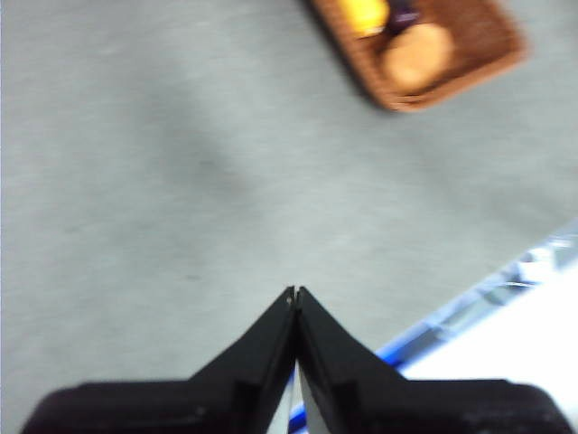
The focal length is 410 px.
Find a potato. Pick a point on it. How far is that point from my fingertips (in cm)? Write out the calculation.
Where the fingertips would meet: pixel (295, 300), depth ≈ 13.3 cm
Potato: pixel (417, 55), depth ≈ 46.5 cm
Forward = object depth − fingertip depth = 46.5 − 13.3 = 33.2 cm
Right of the fingertips ≈ 13.8 cm
Down from the fingertips ≈ -21.0 cm
Total distance = √(forward² + right² + down²) = √(33.2² + 13.8² + (-21.0)²) = 41.6 cm
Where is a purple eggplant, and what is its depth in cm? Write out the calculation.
Location: (403, 14)
Edges: (389, 17), (418, 17)
Size in the image = 418 − 389 = 29 px
Actual size ≈ 3.4 cm
Depth = focal length × actual size ÷ size in the image = 410 × 3.4 ÷ 29 = 48.1 cm
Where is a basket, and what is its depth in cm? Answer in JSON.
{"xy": [487, 40], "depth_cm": 50.5}
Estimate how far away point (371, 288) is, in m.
0.424
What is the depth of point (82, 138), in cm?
43.1
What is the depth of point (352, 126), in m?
0.474
